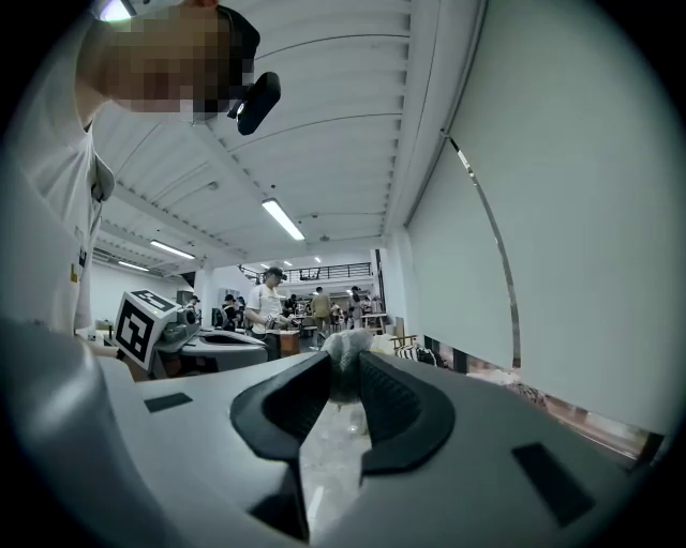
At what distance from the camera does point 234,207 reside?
7.360ft

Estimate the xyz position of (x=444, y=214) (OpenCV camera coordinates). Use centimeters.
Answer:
(98.4, -57.2, 140.2)

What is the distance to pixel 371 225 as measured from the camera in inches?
129.70

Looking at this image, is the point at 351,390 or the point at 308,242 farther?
the point at 308,242

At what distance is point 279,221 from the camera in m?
2.235

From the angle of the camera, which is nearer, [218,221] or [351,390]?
[351,390]

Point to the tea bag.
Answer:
[345,354]

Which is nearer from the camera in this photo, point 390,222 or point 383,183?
point 383,183

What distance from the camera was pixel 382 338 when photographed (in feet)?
10.262

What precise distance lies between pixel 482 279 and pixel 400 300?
1.898 metres

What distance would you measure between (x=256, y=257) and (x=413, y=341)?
12.997ft

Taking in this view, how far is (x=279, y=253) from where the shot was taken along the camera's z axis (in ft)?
12.640

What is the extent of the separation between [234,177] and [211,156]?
372mm

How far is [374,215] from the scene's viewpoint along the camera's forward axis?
2.941m

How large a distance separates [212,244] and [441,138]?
173.84 inches

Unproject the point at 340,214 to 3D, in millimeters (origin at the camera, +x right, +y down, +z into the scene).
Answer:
(-83, -1055, 2847)

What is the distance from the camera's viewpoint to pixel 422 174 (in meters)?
1.594

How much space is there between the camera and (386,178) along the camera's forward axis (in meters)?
2.025
